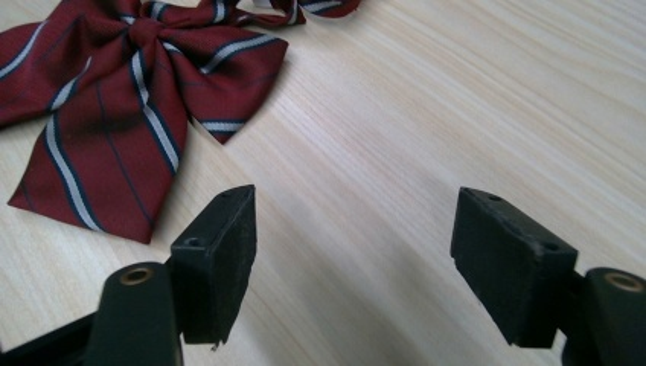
Which one is more in the foreground, the point at (534, 342) or the point at (159, 57)?
the point at (534, 342)

Is the point at (232, 209) further back in the scene than the point at (602, 109)? Yes or no?
no

need distance the point at (602, 109) to the point at (261, 89)
about 15 cm

Any idea how far the point at (534, 342) is from the point at (61, 81)?
about 20 cm

Determine the distance from the point at (159, 57) to the point at (227, 51).
about 3 cm

Report the depth value at the point at (227, 51).
about 15 cm

